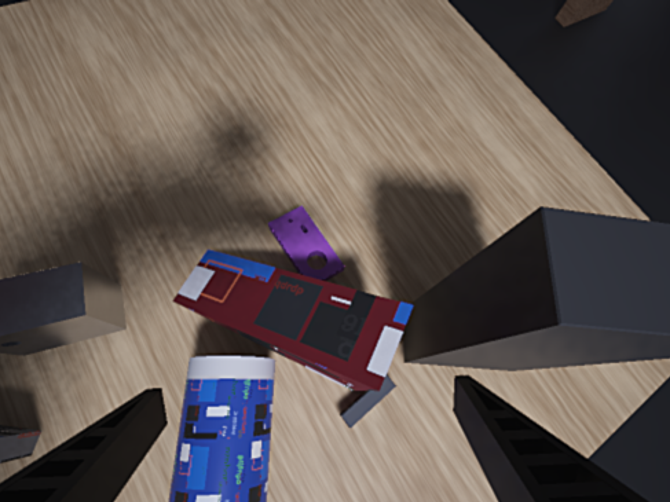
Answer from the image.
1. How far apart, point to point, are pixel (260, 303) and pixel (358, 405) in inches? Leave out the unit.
5
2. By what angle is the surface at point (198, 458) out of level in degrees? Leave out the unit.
19
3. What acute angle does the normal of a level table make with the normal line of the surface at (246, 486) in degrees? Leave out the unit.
41
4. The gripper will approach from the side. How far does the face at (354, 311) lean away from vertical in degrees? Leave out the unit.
59
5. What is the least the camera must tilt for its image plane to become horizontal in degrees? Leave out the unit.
23
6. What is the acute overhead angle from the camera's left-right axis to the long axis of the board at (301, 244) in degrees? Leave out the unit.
56
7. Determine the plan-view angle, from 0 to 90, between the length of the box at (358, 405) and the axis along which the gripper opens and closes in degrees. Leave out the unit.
37
